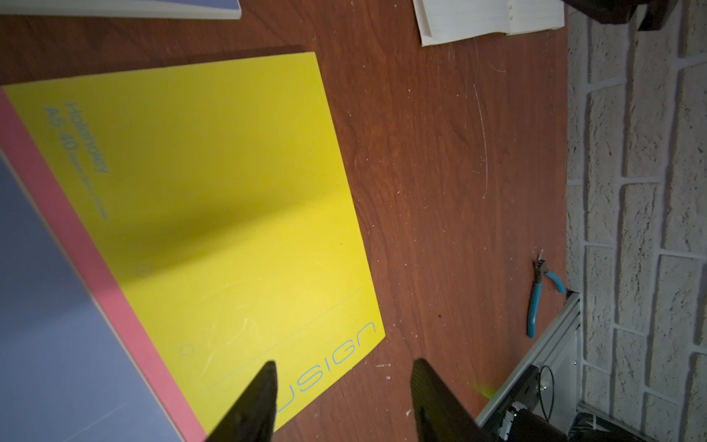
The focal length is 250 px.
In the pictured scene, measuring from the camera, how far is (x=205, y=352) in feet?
0.476

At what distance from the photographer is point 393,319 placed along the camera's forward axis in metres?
0.228

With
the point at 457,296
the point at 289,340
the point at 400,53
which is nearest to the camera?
the point at 289,340

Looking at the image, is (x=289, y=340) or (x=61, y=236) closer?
(x=61, y=236)

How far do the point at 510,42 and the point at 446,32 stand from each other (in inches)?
4.83

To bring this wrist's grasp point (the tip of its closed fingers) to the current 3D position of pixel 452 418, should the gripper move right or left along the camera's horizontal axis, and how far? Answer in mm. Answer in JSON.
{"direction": "right", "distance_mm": 27}

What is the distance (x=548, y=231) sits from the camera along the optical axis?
0.403 m

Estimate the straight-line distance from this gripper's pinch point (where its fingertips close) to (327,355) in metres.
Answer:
0.107

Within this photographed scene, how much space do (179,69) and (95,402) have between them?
16.0 centimetres

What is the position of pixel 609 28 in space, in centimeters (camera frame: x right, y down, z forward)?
(39.6, -28.0, 37.6)

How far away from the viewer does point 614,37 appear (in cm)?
37.4

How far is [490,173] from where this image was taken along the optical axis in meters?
0.293

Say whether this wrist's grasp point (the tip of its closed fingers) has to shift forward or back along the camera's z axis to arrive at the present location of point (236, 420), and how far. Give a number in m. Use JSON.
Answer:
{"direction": "back", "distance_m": 0.031}

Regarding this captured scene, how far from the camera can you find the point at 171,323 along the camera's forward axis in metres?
0.134

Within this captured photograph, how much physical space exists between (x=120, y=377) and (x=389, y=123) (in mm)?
226

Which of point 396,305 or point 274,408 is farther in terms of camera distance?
point 396,305

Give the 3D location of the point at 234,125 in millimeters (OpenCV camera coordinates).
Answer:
(-65, -53, 140)

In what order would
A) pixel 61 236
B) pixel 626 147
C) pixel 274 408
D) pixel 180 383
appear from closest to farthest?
pixel 274 408 → pixel 61 236 → pixel 180 383 → pixel 626 147

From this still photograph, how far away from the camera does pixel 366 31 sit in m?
0.184

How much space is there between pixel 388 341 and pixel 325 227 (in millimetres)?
123

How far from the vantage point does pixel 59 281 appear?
0.109 metres

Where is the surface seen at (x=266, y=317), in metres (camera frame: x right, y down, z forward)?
(-0.055, 0.057, 0.163)

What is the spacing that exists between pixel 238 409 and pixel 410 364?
218 mm

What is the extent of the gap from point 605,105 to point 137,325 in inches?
25.03

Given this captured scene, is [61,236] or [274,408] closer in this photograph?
[274,408]

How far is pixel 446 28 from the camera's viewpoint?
0.226m

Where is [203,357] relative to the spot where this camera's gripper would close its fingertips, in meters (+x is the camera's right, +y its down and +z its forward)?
(-0.086, 0.022, 0.050)
